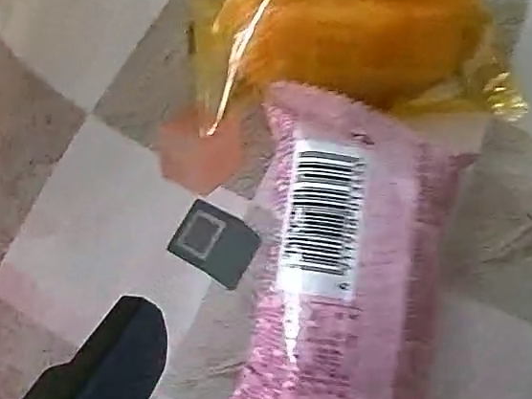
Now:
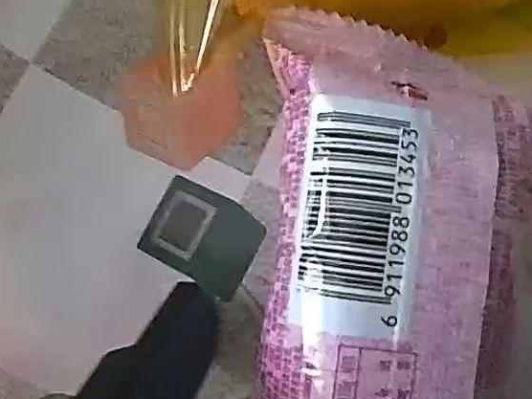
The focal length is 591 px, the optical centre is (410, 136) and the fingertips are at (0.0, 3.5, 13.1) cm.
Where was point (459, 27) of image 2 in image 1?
[404, 94]
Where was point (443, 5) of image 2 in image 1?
[392, 79]
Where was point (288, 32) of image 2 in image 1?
[280, 98]
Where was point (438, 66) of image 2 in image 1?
[384, 123]
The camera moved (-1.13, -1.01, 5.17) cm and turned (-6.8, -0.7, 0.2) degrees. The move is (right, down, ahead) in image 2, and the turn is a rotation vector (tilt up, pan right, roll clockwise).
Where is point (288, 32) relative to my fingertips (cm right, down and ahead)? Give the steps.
In image 1: (280, 98)
Lens distortion: small
Without the rotation = (280, 98) rotated by (6.8, 0.7, -0.2) degrees = (285, 27)
Disparity in y = 27 − 32 = -5 px, too small to triangulate
Depth by eye ≈ 11.2 cm
Right of the camera = (x − centre x) × depth ÷ focal length = (288 − 410) × 11.2 ÷ 591 = -2.3 cm
Down from the camera = (y − centre y) × depth ÷ focal length = (32 − 136) × 11.2 ÷ 591 = -2.0 cm
Offset = (right, down, depth) − fingertips = (-2.3, -2.0, 11.2) − (0.0, 3.5, 13.1) = (-2.3, -5.5, -1.9) cm
Between the fingers? no
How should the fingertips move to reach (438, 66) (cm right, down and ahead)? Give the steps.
In image 1: (384, 123)
Lens distortion: small
Without the rotation = (384, 123) rotated by (6.8, 0.7, -0.2) degrees = (391, 52)
Disparity in x = 391 − 438 = -47 px
Pixels from centre = 391 − 410 = -19 px
Depth = (focal length × move right − pixels from centre × move ahead) ÷ disparity = (591 × (-1.13) − (-19) × 5.17) ÷ (-47) = (-667.83 − (-98.23)) ÷ (-47) = -569.6 ÷ (-47) = 12.1 cm
Right of the camera = (x − centre x) × depth ÷ focal length = (438 − 410) × 12.1 ÷ 591 = 0.6 cm
Down from the camera = (y − centre y) × depth ÷ focal length = (66 − 136) × 12.1 ÷ 591 = -1.4 cm
Offset = (right, down, depth) − fingertips = (0.6, -1.4, 12.1) − (0.0, 3.5, 13.1) = (0.6, -4.9, -1.0) cm
Between the fingers? no
